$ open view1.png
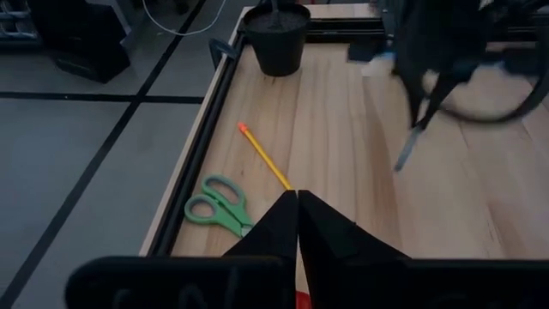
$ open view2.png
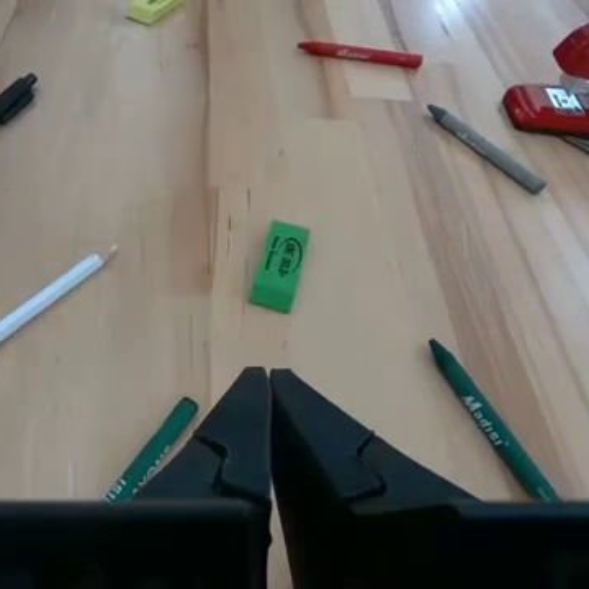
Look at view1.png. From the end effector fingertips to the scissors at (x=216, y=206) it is 27 centimeters.
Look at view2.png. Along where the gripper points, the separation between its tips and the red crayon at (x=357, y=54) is 31 centimeters.
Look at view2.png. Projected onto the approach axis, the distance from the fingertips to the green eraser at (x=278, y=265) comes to 14 centimeters.
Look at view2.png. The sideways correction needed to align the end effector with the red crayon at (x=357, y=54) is 8 centimeters to the right.
